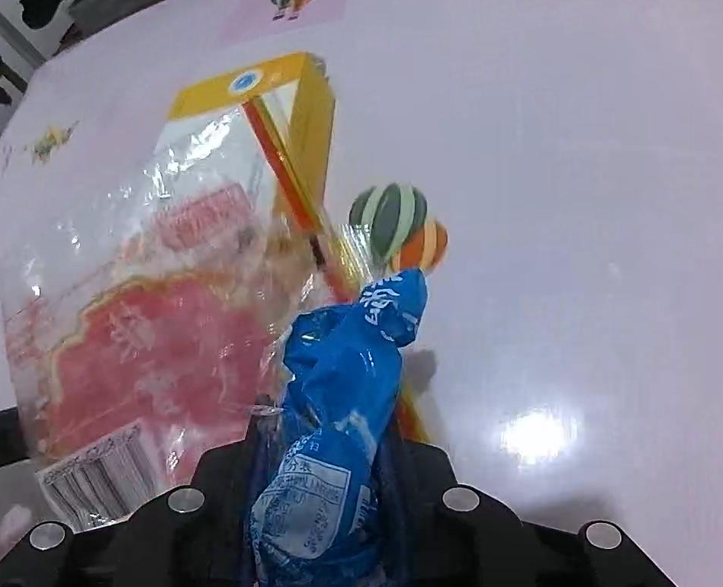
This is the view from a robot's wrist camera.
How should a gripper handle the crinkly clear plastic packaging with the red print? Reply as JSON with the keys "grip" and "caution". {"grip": "pinch a gathered fold gently", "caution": "thin plastic can slip or tear"}
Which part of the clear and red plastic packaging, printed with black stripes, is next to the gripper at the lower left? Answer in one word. Barcode
Is it the blue wrapper seen at (343, 438) or the spot at pixel (387, 290) that's farther from the camera? spot at pixel (387, 290)
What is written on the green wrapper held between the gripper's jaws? The wrapper is blue, not green.
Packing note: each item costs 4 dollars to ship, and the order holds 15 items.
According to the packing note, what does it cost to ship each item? Each item costs 4 dollars to ship.
